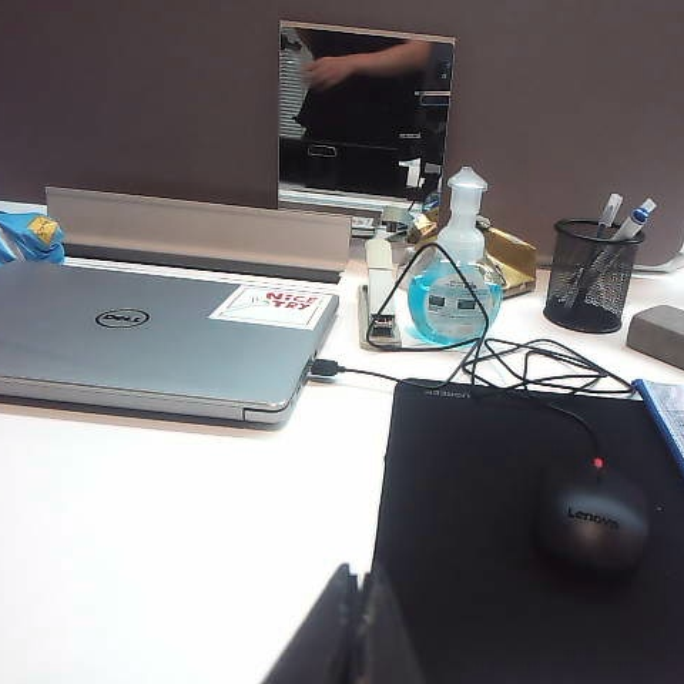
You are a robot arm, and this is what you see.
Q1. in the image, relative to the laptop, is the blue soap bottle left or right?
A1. Right.

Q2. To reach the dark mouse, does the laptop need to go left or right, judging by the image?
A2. Right.

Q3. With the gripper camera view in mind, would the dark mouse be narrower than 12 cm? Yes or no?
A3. Yes.

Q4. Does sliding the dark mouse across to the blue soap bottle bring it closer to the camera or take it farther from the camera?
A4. Farther.

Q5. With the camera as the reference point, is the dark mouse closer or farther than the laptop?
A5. Closer.

